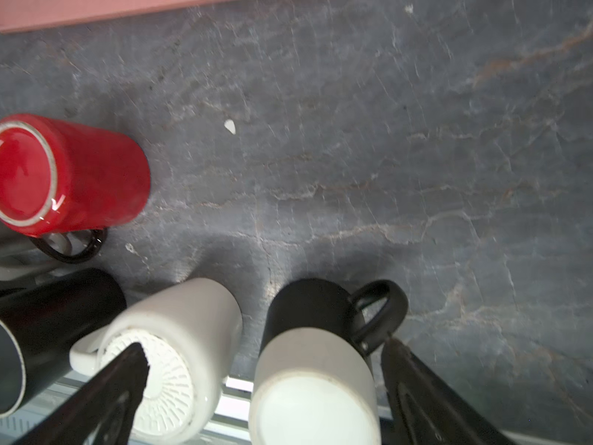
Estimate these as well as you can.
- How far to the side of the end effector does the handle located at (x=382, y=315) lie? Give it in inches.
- right by 3.0 inches
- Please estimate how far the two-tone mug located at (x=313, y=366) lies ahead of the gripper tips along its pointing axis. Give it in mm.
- 21 millimetres
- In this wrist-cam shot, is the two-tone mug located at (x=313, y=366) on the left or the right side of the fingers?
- right
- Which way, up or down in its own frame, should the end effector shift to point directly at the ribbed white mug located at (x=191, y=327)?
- down
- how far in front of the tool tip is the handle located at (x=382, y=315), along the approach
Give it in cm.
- 5.2 centimetres
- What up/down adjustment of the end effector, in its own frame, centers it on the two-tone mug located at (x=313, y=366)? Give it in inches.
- down by 1.5 inches
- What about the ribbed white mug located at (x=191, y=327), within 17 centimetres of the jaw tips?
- yes
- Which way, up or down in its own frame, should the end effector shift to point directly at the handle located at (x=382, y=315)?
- down
